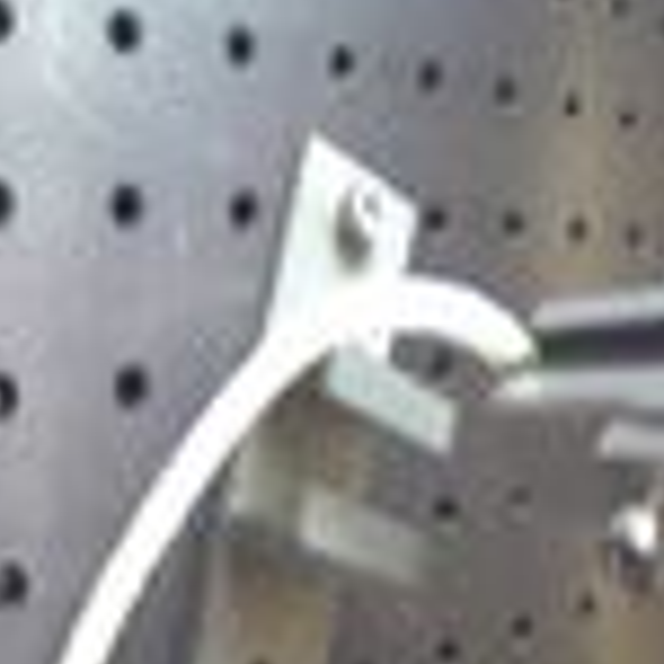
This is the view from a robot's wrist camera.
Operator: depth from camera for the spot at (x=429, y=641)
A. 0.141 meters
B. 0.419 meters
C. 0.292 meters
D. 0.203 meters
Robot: D
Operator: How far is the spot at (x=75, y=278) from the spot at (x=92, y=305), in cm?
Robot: 0.5 centimeters
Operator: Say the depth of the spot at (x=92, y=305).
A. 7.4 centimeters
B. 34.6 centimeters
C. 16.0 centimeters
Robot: C
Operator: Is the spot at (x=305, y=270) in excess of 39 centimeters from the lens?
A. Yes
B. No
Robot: B
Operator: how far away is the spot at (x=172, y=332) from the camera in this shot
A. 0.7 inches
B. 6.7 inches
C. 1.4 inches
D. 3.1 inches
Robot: B
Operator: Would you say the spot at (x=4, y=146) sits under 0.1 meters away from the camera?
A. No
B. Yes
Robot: A
